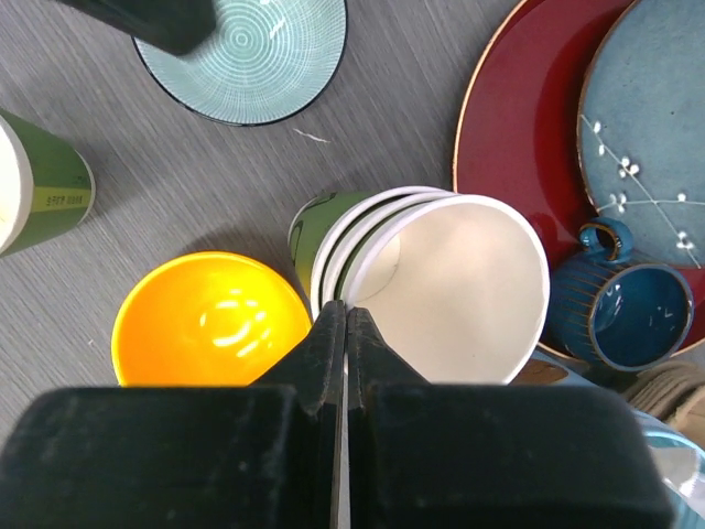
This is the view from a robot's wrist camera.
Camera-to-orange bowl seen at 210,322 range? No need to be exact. About 278 millimetres
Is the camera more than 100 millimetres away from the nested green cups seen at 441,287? Yes
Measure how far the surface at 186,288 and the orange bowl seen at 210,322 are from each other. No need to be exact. About 31 millimetres
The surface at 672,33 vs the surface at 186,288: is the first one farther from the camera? Yes
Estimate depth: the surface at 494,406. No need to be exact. About 33 millimetres
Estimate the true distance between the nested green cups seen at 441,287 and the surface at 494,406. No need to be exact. About 175 millimetres
